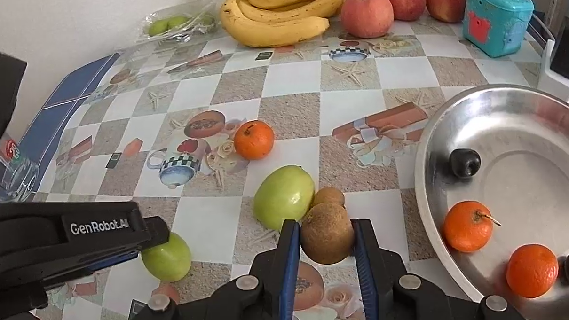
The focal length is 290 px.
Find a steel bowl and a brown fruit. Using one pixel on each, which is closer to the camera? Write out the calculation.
Steel bowl: pixel (550, 178), depth ≈ 20.6 cm
Brown fruit: pixel (326, 224), depth ≈ 11.0 cm
Comparison: 11.0 < 20.6
Closer: brown fruit
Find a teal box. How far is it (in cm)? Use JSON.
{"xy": [498, 14], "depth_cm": 27.2}
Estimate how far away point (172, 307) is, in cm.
6.4
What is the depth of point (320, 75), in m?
0.321
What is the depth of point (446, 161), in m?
0.226
